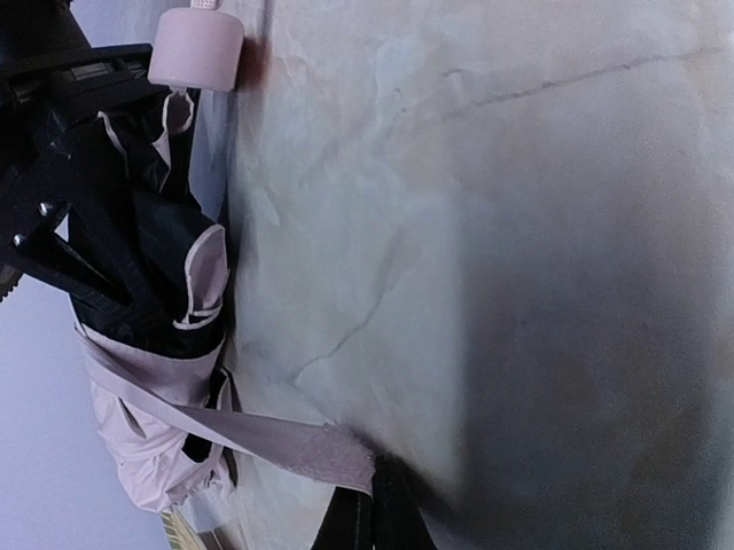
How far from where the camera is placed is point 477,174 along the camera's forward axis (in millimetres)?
61

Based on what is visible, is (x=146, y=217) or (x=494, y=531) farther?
(x=146, y=217)

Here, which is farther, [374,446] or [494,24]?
[374,446]

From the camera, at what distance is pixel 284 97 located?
0.099 m

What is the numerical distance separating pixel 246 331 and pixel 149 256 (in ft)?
0.136

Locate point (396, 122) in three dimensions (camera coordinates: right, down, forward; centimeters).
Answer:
(0.5, -2.8, 7.1)

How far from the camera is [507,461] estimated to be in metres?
0.064

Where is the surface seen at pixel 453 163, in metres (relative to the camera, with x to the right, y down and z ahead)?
(0.014, -0.018, 0.064)

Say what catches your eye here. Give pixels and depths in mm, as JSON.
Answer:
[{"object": "handle", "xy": [289, 445], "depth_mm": 91}, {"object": "umbrella", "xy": [149, 447], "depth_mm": 133}]

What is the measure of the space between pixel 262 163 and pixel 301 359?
5.7 centimetres

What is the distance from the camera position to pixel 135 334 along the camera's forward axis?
0.116 meters

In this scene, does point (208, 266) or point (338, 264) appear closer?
point (338, 264)

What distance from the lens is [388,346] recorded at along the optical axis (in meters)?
0.081

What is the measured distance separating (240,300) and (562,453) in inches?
4.36

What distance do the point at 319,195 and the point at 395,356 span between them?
41 millimetres

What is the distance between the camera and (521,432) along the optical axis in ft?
0.202

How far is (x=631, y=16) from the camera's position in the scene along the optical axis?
0.038 meters

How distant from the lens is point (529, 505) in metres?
0.061
